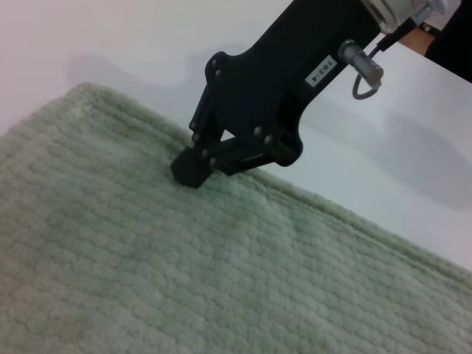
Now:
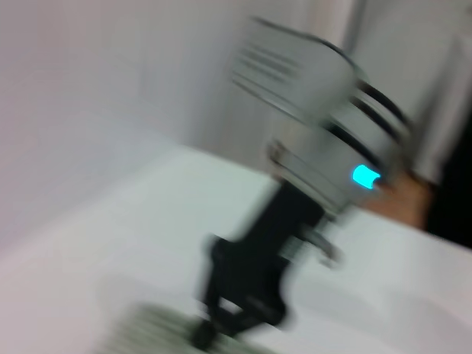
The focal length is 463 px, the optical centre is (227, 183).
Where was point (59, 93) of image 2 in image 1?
out of view
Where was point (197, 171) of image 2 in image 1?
out of view
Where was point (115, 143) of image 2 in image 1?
out of view
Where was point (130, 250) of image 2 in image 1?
[67, 12]
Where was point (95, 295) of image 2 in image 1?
[12, 59]
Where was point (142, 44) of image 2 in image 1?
out of view
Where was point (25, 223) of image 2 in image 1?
out of view
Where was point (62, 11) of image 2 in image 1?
out of view
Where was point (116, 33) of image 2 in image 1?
out of view
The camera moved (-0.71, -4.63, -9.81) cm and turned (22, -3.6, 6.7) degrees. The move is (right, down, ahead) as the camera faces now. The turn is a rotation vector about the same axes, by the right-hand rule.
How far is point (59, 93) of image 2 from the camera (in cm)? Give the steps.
Match in image 1: out of view, so can't triangulate
Estimated depth ≈ 51.5 cm
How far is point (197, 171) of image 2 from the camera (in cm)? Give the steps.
Match in image 1: out of view, so can't triangulate
Estimated depth ≈ 80.1 cm
